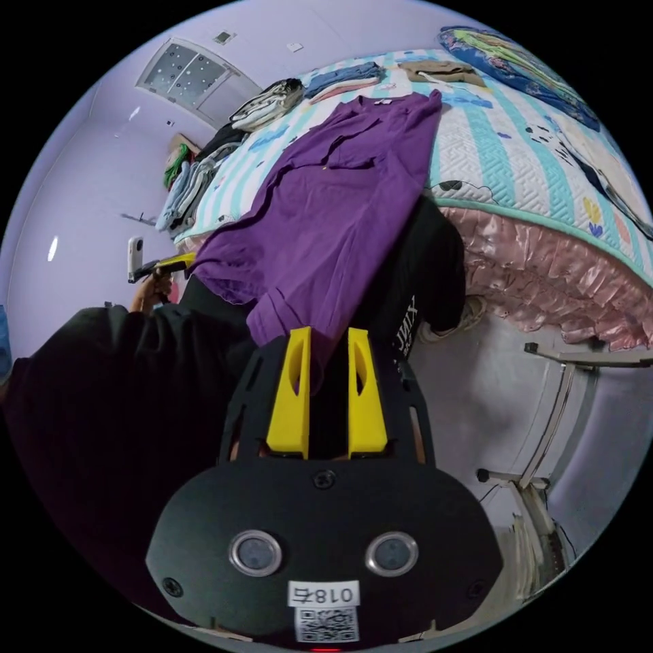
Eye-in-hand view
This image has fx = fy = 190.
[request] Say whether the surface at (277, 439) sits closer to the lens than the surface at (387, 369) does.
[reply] yes
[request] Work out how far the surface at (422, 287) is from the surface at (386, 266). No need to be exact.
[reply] 6 centimetres
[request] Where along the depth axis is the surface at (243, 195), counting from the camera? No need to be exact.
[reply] 50 centimetres
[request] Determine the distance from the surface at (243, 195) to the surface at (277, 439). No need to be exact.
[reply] 71 centimetres
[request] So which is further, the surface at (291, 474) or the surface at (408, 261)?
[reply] the surface at (408, 261)
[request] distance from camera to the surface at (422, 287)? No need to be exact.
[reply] 23 centimetres
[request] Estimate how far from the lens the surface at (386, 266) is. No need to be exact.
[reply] 21 centimetres
